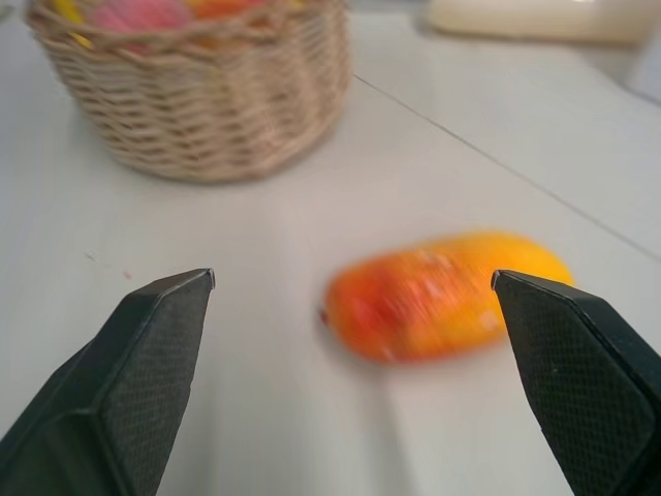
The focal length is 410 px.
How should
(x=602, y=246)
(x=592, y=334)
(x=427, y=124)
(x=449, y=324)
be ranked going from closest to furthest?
(x=592, y=334) < (x=449, y=324) < (x=602, y=246) < (x=427, y=124)

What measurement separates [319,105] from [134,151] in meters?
0.121

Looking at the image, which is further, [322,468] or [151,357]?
[322,468]

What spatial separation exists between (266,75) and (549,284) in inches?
7.39

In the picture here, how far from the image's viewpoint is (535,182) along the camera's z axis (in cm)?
27.2

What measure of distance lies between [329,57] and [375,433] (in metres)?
0.212

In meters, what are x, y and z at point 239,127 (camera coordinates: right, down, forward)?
(-0.049, -0.070, 0.236)

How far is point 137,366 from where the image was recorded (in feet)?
0.207

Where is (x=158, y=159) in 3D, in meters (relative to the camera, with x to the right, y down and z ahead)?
(-0.103, -0.055, 0.253)

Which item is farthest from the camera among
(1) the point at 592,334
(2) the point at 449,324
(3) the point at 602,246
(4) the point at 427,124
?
(4) the point at 427,124

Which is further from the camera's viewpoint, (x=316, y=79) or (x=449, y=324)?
(x=316, y=79)

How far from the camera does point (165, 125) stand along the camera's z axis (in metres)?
0.232

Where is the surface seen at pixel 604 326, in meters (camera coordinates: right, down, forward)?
(0.047, 0.013, 0.067)

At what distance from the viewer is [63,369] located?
0.197 feet

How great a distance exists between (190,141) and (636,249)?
10.52 inches

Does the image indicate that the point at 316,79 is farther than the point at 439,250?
Yes

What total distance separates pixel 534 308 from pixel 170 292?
0.073 meters

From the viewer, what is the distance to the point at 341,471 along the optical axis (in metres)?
0.168

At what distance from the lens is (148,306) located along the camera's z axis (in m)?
0.071

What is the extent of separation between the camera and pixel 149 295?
0.074 meters

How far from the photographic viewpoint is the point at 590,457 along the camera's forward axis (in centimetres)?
6.6

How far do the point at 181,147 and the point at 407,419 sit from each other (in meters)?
0.193

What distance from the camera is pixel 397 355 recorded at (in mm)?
172
